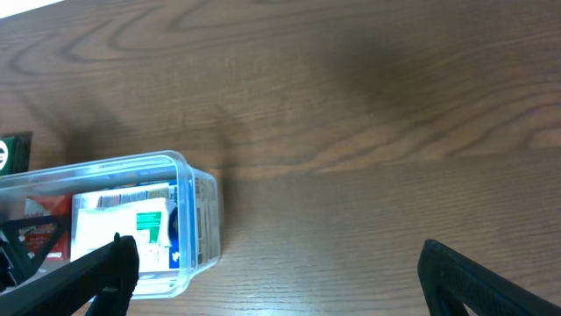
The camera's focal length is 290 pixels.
i need the depth for pixel (31, 24)
About 0.492 m.
what is distance of pixel (221, 225) to the camera
Somewhere near 0.348 m.
Camera distance of pixel (83, 293)?
0.070 m, roughly.
Camera distance of pixel (343, 187)?
0.324 m.
From this vantage point, how far off is pixel (326, 178)?
Depth: 0.331 m.
